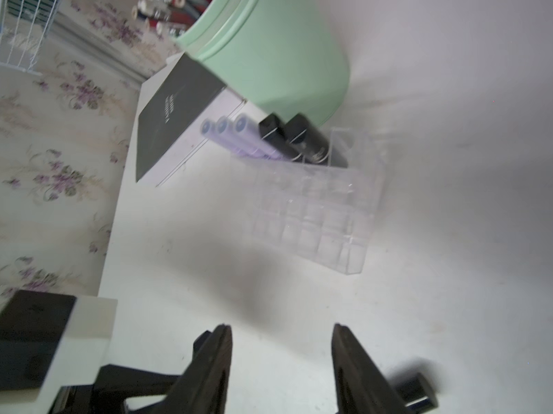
What is the current distance between the fingertips and the mint-green cup?
[A] 18.5cm
[B] 34.4cm
=> [A] 18.5cm
